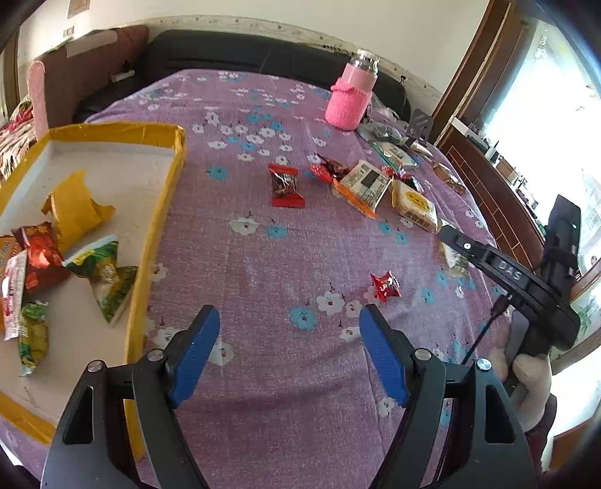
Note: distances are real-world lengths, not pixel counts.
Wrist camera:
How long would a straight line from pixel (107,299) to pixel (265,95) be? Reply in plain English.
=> It comes to 520 mm.
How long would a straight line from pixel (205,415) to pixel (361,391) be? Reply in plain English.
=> It comes to 119 mm.
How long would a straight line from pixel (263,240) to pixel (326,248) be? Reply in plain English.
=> It comes to 65 mm.
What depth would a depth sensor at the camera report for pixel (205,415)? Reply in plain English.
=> Its depth is about 114 mm.
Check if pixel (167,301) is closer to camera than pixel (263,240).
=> Yes.
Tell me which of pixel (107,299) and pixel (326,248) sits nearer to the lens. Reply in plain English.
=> Pixel (107,299) is in front.
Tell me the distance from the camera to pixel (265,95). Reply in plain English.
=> Somewhere near 459 mm.
